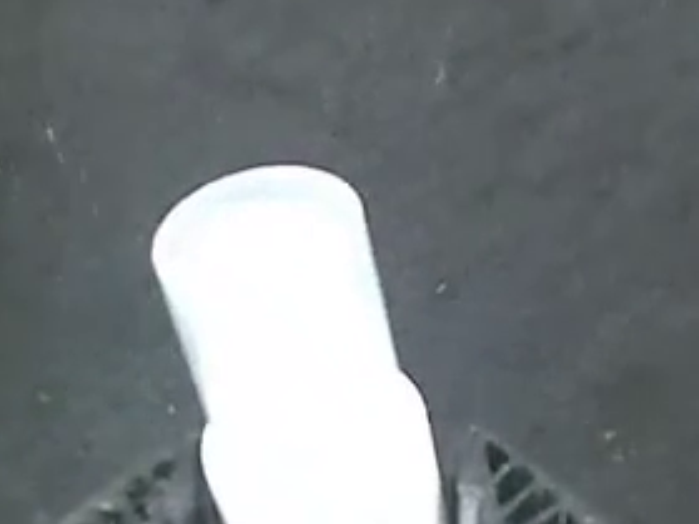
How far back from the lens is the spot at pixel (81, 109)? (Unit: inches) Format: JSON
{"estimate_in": 9.5}
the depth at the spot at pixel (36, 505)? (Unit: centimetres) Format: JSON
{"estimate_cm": 21.4}
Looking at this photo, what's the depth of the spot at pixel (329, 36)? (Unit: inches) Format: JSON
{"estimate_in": 9.9}
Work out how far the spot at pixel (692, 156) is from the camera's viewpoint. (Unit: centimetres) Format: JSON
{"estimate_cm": 25.0}
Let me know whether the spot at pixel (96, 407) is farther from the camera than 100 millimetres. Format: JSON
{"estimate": true}
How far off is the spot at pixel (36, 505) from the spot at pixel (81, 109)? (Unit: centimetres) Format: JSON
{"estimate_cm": 8.3}
